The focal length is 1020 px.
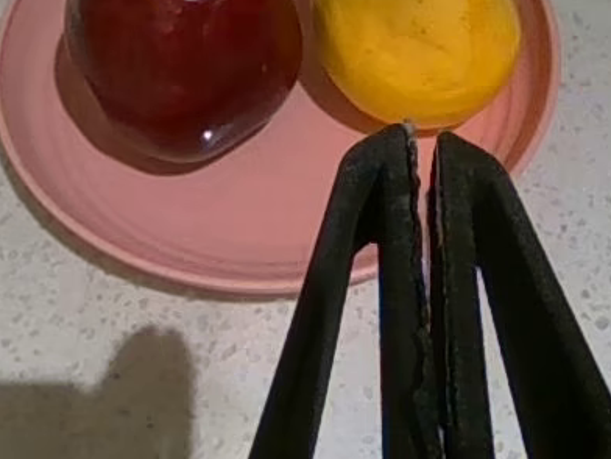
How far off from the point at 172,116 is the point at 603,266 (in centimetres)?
15.1

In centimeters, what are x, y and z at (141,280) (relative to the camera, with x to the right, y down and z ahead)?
(-5.4, 1.7, 33.3)

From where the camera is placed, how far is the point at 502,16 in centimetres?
32.0

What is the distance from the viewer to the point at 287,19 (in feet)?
1.02

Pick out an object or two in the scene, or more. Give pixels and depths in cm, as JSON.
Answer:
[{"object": "pink plate", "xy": [186, 216], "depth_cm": 33.6}]

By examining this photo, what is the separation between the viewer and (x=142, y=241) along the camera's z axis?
331 millimetres

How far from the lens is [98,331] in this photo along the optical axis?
323 millimetres

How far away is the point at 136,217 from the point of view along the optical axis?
335mm

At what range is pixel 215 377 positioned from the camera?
0.32 metres

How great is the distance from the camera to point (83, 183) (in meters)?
0.34

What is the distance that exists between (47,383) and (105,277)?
0.04 m

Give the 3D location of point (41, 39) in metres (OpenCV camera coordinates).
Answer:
(-0.094, -0.068, 0.361)

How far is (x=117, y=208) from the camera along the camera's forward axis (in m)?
0.34

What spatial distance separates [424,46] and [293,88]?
0.04 metres
